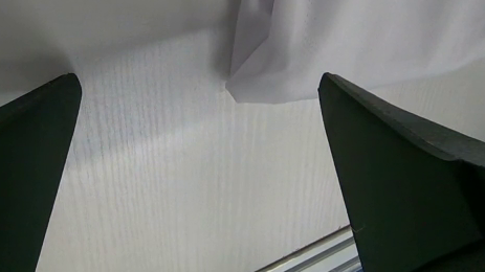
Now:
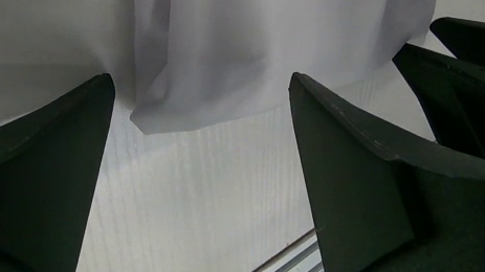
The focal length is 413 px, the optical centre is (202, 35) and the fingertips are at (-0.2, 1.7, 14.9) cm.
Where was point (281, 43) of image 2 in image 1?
[364, 34]
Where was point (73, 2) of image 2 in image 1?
out of view
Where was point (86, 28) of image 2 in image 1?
[199, 7]
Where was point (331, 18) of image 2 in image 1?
[413, 17]
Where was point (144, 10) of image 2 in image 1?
out of view
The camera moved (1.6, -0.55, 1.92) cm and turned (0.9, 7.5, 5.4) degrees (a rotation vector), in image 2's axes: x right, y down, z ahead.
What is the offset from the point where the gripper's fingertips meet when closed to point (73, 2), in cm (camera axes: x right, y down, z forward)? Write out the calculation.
Match in image 1: out of view, so can't triangulate
Depth by eye ≈ 13.1 cm
Right of the camera = (x - centre x) · depth / focal length = (73 - 202) · 13.1 / 413 = -4.1 cm
Down from the camera = (y - centre y) · depth / focal length = (2 - 35) · 13.1 / 413 = -1.0 cm
From the fingertips = (right, down, depth) - fingertips = (-4.1, -1.0, 13.1) - (-0.2, 1.7, 14.9) = (-3.9, -2.7, -1.8) cm
If I closed now, would that point be between the fingertips? no
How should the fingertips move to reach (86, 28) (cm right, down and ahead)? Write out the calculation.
Match in image 1: (199, 7)
Lens distortion: small
Corrected for the turn = (199, 7) rotated by (-0.9, -7.5, -5.4) degrees = (142, 16)
Disparity in x = 142 - 86 = 56 px
Pixels from centre = 142 - 202 = -60 px
Depth = (focal length · move right - pixels from centre · move ahead) / disparity = (413 · 1.6 - (-60) · 1.92) / 56 = (660.8 - (-115.2)) / 56 = 776 / 56 = 13.9 cm
Right of the camera = (x - centre x) · depth / focal length = (86 - 202) · 13.9 / 413 = -3.9 cm
Down from the camera = (y - centre y) · depth / focal length = (28 - 35) · 13.9 / 413 = -0.2 cm
From the fingertips = (right, down, depth) - fingertips = (-3.9, -0.2, 13.9) - (-0.2, 1.7, 14.9) = (-3.7, -1.9, -1.0) cm
If I closed now, would that point be between the fingertips? no
